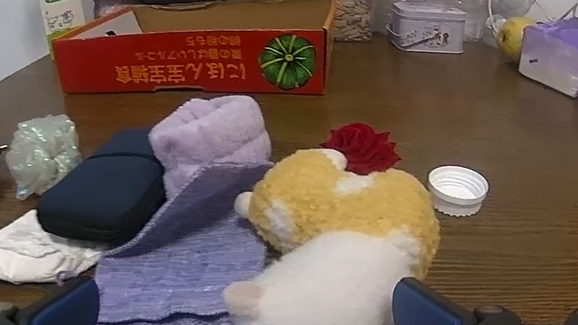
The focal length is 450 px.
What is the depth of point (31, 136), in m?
0.303
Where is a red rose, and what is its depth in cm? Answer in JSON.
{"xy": [369, 150], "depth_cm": 29.5}
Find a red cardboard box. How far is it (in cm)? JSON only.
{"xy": [251, 43], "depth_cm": 44.7}
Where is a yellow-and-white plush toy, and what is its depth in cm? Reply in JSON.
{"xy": [312, 320], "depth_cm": 15.8}
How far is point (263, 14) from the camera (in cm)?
64.4
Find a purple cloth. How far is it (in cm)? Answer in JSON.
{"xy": [163, 282], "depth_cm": 22.6}
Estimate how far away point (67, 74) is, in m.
0.512
